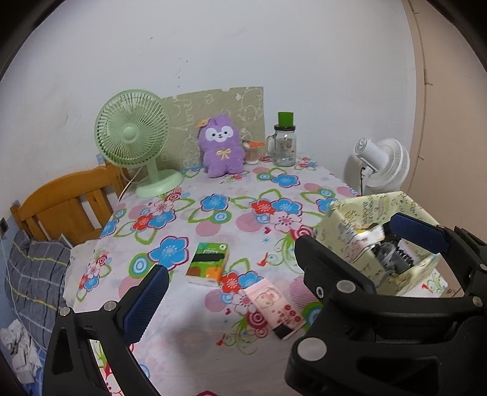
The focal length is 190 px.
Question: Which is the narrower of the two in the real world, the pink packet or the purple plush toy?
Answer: The pink packet

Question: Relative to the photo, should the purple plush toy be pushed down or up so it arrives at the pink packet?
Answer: Down

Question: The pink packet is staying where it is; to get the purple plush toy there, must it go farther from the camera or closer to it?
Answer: Closer

